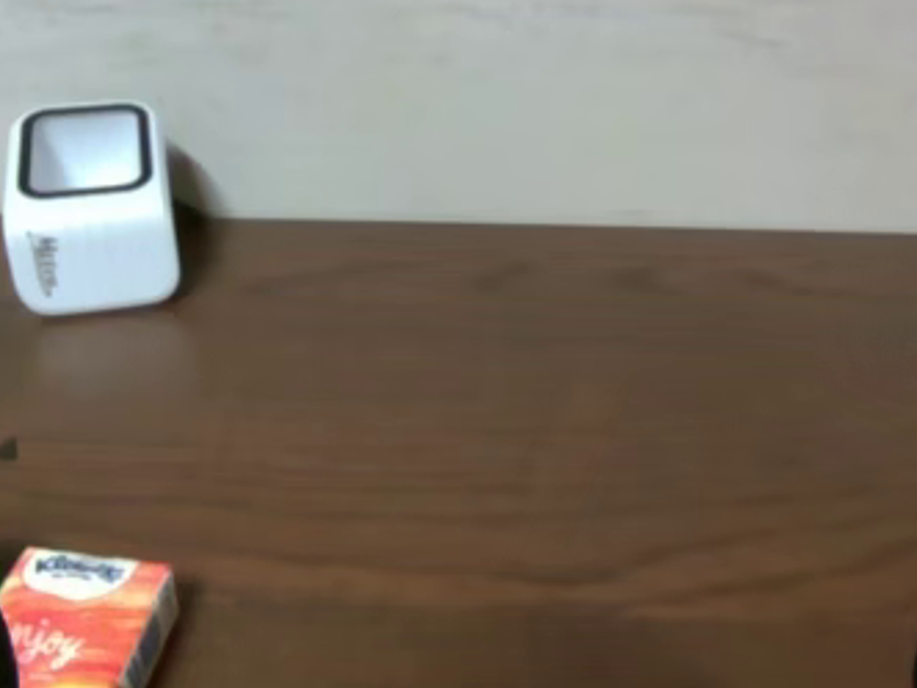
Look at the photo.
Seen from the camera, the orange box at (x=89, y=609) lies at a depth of 0.279 m.
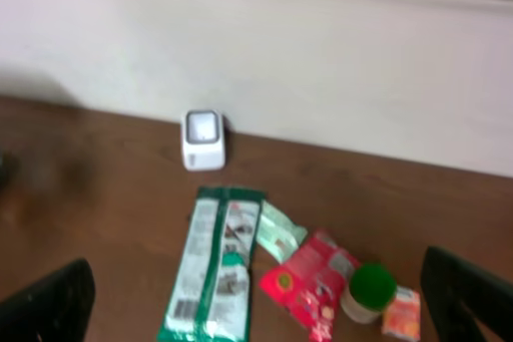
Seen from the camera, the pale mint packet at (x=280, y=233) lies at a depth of 0.607 m.
